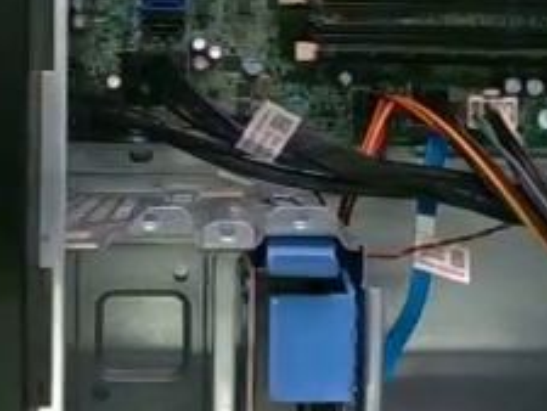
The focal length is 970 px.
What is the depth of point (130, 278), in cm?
38.3
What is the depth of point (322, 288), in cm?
23.8
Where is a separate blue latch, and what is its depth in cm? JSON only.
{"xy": [309, 302], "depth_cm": 23.3}
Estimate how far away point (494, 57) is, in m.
0.369
